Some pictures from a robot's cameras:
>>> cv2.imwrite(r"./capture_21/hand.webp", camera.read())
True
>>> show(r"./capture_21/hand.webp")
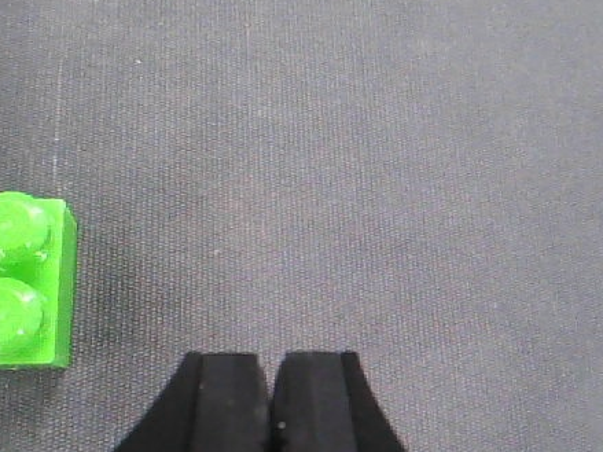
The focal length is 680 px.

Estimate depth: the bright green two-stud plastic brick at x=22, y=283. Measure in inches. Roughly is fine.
9
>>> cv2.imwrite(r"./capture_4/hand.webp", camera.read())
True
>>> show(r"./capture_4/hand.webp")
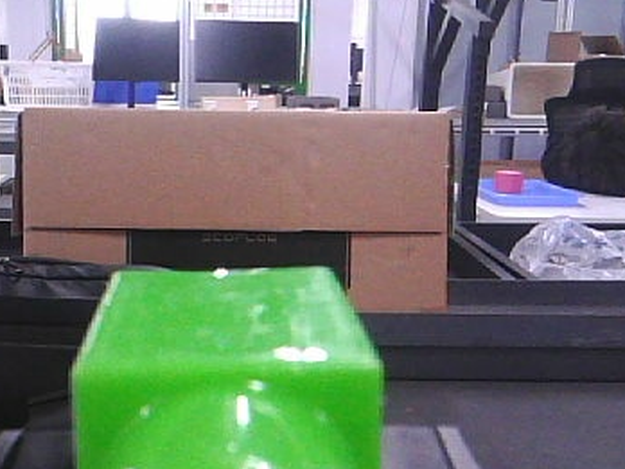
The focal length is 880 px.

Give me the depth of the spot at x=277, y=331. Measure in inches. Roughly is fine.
4
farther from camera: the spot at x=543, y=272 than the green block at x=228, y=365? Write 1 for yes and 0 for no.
1
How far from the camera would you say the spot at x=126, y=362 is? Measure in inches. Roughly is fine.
3
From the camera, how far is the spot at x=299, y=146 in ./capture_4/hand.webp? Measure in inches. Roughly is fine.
36
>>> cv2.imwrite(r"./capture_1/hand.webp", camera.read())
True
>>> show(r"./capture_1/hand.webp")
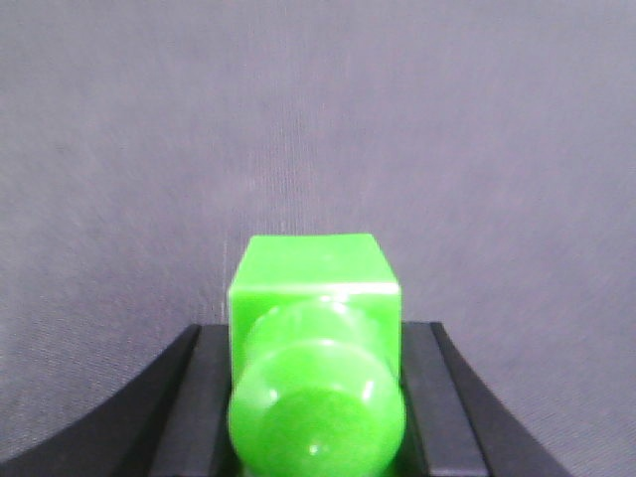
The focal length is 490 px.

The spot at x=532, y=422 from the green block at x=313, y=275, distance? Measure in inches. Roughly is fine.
8
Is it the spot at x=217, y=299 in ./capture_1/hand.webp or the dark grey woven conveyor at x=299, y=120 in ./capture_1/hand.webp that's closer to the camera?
spot at x=217, y=299 in ./capture_1/hand.webp
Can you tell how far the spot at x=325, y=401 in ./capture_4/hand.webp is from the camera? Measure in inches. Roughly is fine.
3
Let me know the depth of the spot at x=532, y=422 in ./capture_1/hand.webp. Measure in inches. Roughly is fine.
10
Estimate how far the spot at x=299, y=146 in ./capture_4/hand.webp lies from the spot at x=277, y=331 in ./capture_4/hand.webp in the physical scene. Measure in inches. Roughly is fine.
33
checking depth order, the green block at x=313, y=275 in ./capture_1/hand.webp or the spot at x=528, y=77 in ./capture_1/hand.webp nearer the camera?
green block at x=313, y=275 in ./capture_1/hand.webp
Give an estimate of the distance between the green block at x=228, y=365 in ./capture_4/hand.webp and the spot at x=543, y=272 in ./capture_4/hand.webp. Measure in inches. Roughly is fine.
65
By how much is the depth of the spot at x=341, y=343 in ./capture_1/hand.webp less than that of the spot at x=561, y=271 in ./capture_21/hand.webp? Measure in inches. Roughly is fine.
10
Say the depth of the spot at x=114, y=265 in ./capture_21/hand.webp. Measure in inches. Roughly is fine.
12
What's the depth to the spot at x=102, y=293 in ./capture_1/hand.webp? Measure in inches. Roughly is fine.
11
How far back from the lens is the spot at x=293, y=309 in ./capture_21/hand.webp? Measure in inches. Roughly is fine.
12
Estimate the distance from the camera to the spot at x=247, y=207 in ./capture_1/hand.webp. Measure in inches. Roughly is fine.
12
